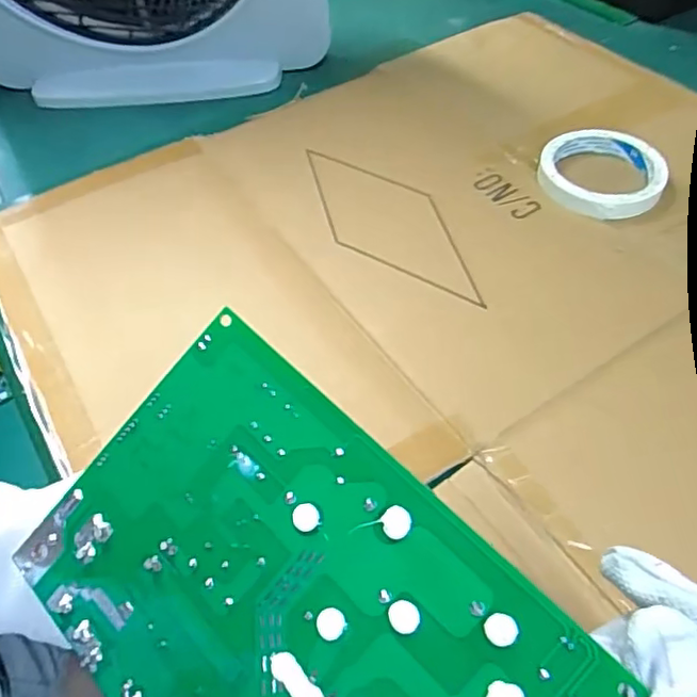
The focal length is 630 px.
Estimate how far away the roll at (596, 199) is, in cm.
50.5
